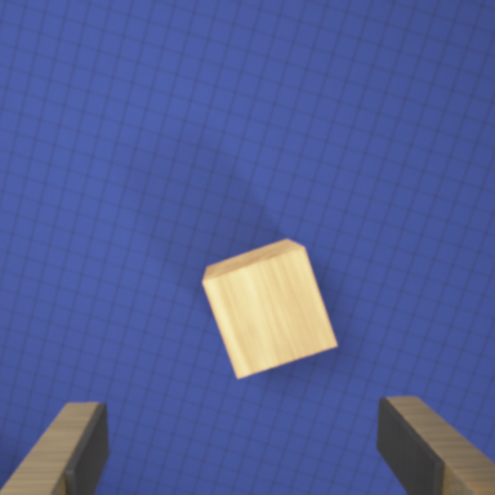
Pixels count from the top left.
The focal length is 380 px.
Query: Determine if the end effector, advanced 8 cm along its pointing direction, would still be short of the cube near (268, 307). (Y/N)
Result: Y
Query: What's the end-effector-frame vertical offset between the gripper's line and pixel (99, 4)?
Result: up 19.1 cm
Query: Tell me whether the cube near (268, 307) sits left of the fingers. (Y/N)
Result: N
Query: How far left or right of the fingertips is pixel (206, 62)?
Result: left 0.9 cm
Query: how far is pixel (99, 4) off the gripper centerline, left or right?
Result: left 8.1 cm
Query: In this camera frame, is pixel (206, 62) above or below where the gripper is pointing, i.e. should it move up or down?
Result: up
